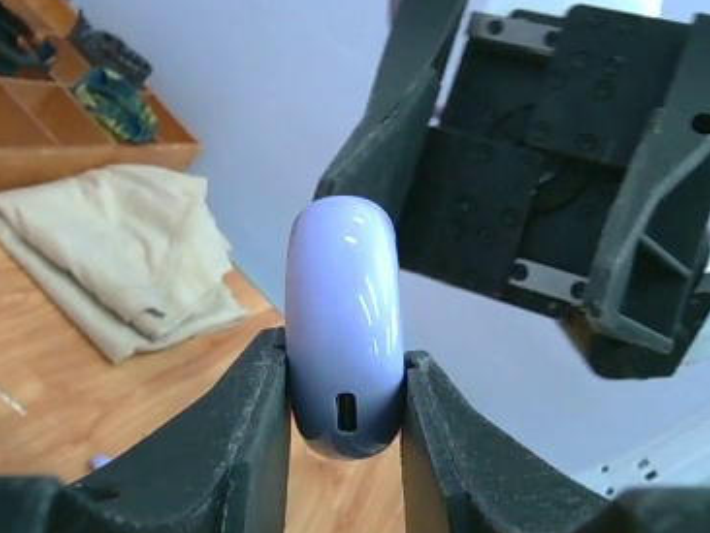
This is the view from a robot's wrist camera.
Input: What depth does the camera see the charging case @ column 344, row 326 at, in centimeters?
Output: 12.2 centimeters.
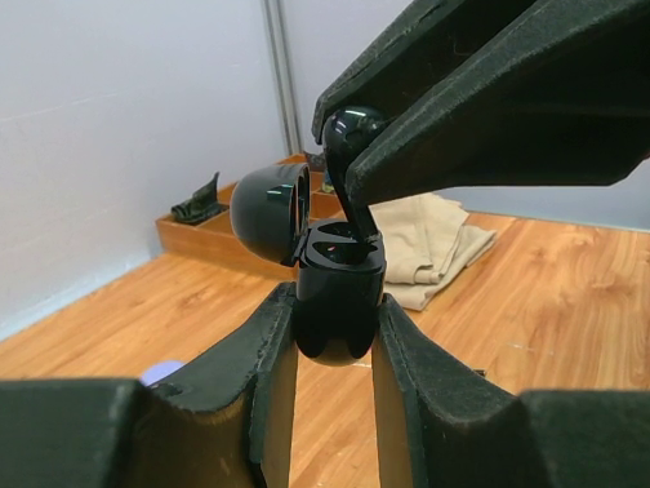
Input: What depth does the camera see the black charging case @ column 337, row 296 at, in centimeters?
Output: 11.1 centimeters.
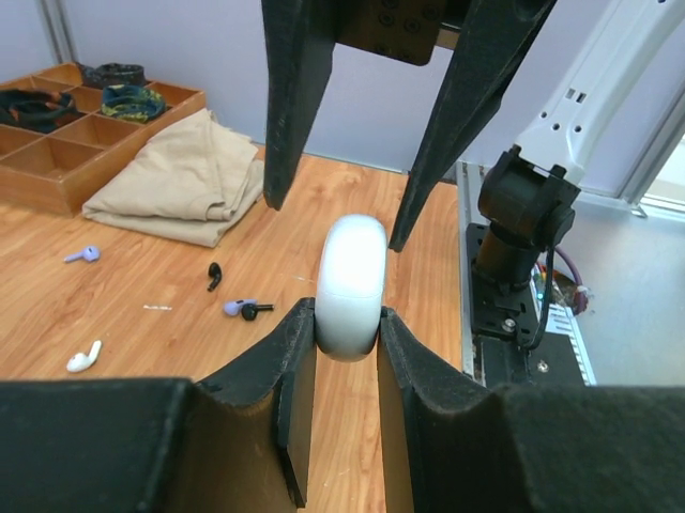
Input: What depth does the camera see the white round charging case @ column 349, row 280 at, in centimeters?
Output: 12.1 centimeters.
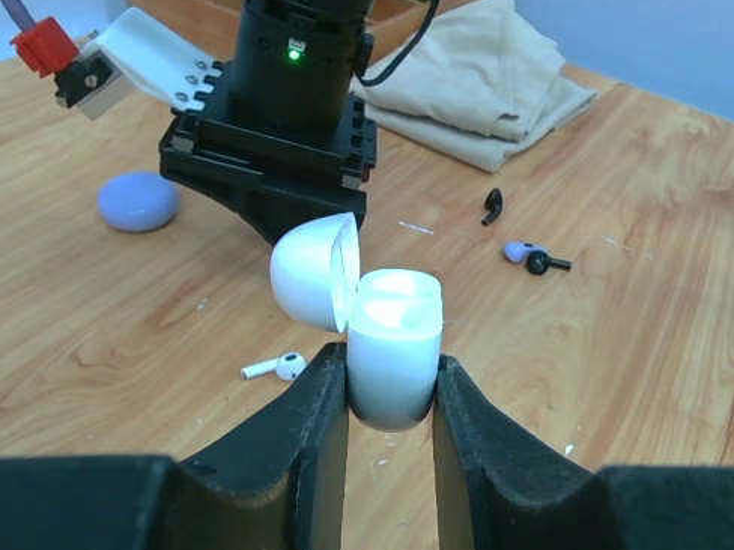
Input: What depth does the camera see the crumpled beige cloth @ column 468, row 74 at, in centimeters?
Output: 54.6 centimeters.
